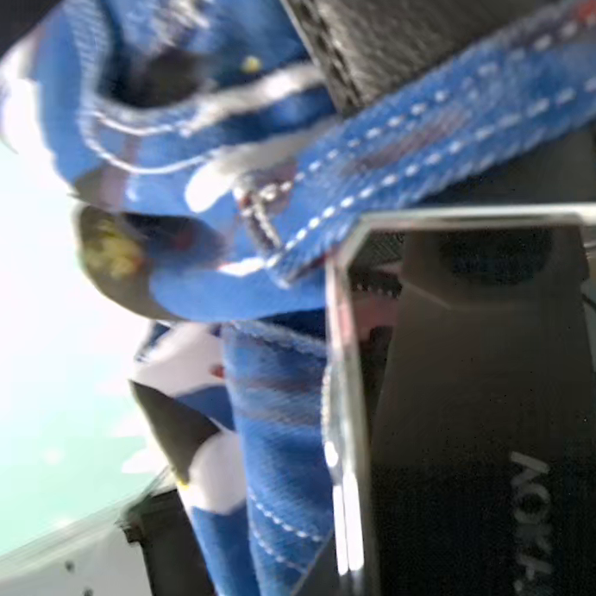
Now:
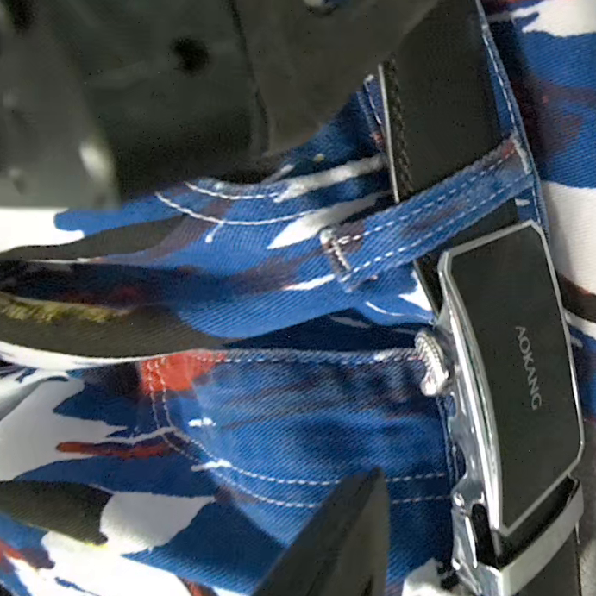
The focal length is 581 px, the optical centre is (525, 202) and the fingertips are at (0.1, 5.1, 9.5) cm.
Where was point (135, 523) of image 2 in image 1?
[215, 480]
